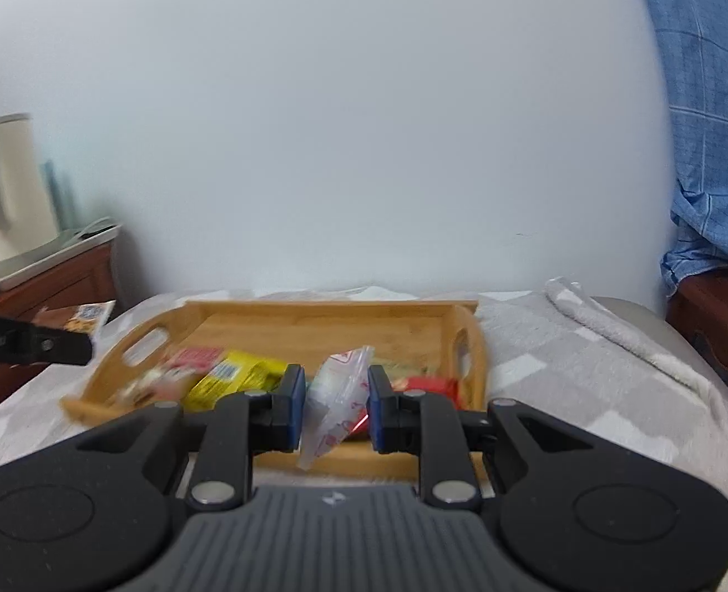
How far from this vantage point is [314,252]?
655 millimetres

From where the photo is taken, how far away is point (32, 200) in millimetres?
474

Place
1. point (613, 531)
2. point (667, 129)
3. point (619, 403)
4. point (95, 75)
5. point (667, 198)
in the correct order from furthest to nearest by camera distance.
point (95, 75), point (667, 198), point (667, 129), point (619, 403), point (613, 531)

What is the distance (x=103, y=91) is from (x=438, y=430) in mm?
829

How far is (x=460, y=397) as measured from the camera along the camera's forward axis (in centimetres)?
28.9

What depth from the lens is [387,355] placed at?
0.406 meters

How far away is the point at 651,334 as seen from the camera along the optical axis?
42.1cm

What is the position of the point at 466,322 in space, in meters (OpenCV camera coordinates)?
(0.100, 0.026, 0.396)

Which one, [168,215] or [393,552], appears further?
[168,215]

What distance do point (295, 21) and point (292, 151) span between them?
0.207m

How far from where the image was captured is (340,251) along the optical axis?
0.646 m

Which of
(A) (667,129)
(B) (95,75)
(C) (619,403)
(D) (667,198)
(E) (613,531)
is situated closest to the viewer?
(E) (613,531)

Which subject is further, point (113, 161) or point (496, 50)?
point (113, 161)

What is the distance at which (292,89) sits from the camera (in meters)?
0.556

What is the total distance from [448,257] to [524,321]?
0.183 metres

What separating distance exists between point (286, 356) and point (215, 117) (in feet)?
1.384

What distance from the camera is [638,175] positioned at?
0.507 meters

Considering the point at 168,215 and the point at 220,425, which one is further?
the point at 168,215

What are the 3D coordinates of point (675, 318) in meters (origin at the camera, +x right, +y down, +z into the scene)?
(0.469, 0.040, 0.491)

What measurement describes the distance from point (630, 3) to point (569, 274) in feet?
1.460

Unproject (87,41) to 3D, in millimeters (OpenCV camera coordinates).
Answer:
(-534, -494, 556)

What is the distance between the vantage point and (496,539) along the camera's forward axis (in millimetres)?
51

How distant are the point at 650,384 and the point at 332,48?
1.910 feet
